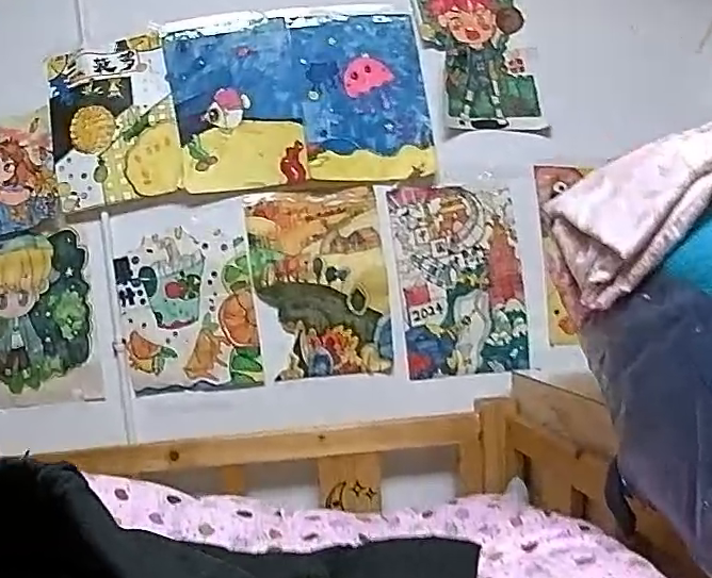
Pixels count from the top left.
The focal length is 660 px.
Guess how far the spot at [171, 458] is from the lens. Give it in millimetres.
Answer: 1168 mm.
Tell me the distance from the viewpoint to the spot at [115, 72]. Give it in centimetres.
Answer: 123.0 cm.
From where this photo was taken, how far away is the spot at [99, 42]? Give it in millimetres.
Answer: 1234 mm.
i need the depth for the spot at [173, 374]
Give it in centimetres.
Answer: 122.5 cm.
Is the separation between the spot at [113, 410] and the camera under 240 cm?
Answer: Yes.
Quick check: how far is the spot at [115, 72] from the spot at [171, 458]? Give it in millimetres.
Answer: 784 mm.
